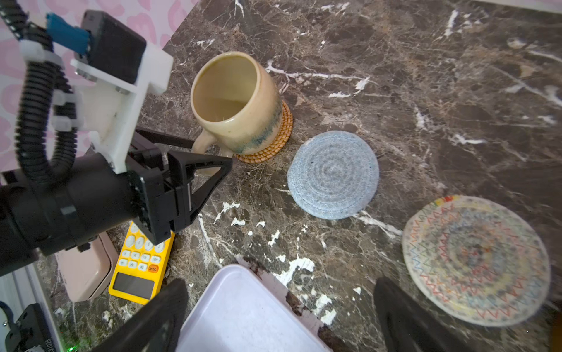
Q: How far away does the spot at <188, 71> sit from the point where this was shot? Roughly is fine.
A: That's 15 inches.
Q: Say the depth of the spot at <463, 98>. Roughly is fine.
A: Around 9 inches.
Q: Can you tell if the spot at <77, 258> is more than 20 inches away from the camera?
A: no
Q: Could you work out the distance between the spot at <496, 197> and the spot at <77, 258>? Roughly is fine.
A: My estimate is 21 inches.
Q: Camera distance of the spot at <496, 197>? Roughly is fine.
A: Looks like 8 inches.
